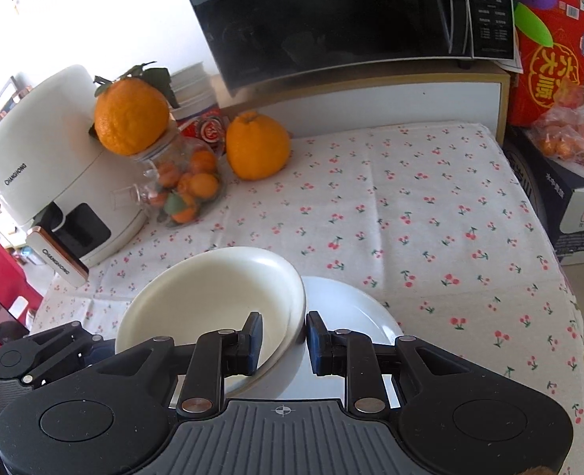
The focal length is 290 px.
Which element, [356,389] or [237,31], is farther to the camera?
[237,31]

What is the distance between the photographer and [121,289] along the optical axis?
0.365 m

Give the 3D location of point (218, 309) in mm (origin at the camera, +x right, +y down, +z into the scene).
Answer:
(-47, 46, 182)

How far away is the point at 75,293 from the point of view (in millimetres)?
392

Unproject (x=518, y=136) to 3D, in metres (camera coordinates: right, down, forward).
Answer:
(0.534, -0.242, 0.518)

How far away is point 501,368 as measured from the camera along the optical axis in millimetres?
182

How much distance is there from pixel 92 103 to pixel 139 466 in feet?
1.585

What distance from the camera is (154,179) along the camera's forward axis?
0.371 meters

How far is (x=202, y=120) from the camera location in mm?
433

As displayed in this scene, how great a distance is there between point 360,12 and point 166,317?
417mm

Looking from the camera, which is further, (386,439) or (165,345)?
(165,345)

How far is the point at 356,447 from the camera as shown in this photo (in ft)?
0.142

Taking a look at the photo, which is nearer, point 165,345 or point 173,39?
point 165,345

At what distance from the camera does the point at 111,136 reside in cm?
28.7

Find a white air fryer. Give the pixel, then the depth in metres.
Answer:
[45,187], 0.302 metres

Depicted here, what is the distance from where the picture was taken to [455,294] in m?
0.241

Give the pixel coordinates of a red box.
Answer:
(553, 53)

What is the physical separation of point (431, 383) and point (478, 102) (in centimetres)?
52.1

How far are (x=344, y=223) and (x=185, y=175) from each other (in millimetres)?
226
